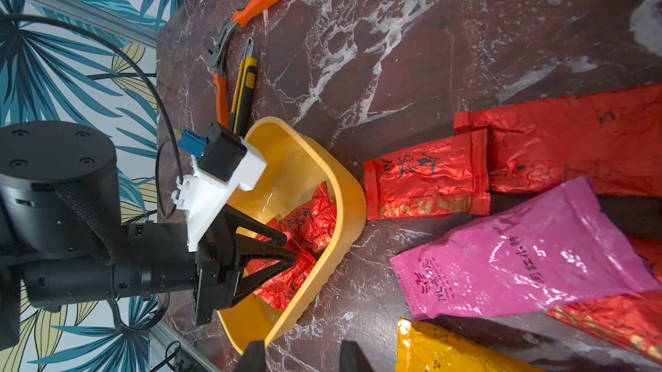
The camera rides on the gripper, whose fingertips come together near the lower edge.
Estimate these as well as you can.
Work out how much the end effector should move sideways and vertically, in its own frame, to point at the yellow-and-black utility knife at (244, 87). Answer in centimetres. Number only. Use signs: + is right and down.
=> (-8.6, -6.3)
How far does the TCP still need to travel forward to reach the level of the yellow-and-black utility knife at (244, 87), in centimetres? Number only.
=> 35.5
